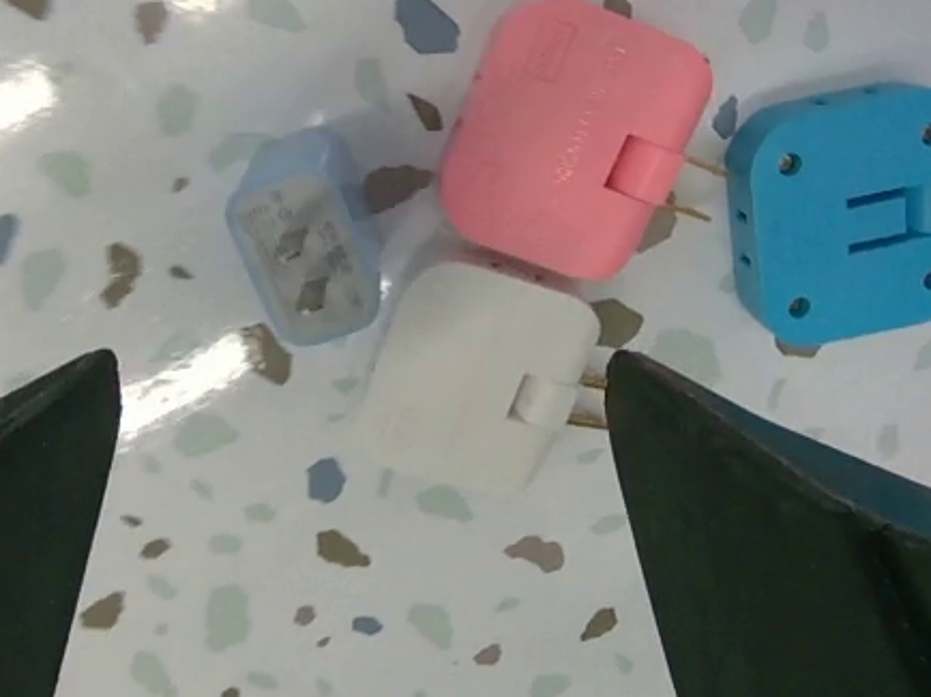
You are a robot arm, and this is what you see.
is the plug at [588, 99] over 0.09 m wide
1: No
2: Yes
1
